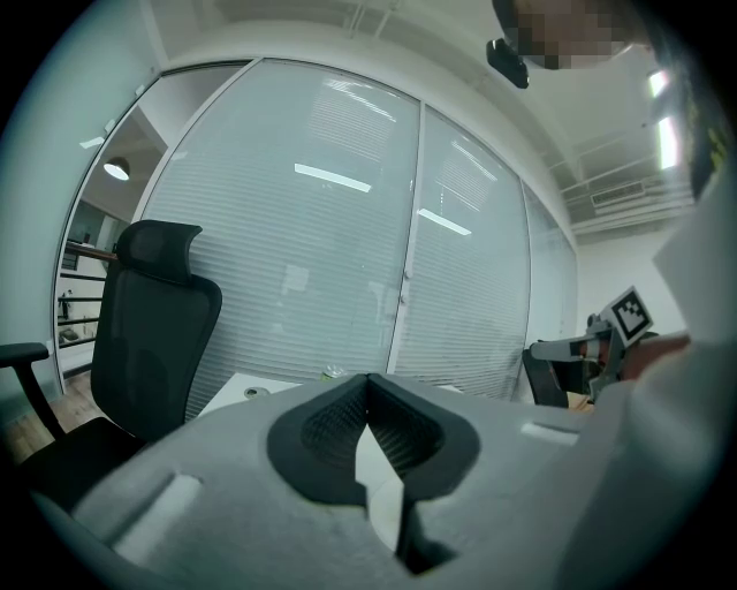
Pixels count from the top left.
Operator: The spot at pixel (504, 239) and the spot at pixel (404, 315): distance, in m? Use a full sentence.
Robot: Going straight from the spot at pixel (504, 239) to the spot at pixel (404, 315) covers 0.893 metres.
Operator: The spot at pixel (400, 234) and the spot at pixel (217, 269): distance, in m? Use a full sentence.
Robot: Going straight from the spot at pixel (400, 234) to the spot at pixel (217, 269) covers 0.667 metres.
Operator: The spot at pixel (521, 339) and the spot at pixel (331, 360): distance, in m? Use a full sentence.
Robot: Going straight from the spot at pixel (521, 339) to the spot at pixel (331, 360) covers 1.273 metres.
Operator: Does the camera see the spot at pixel (404, 315) from a shorter distance than the spot at pixel (504, 239)?
Robot: Yes
Operator: Which is farther out, the spot at pixel (400, 234) or the spot at pixel (217, 269)? Use a full sentence.
Robot: Out of the spot at pixel (400, 234) and the spot at pixel (217, 269), the one further from the camera is the spot at pixel (400, 234).
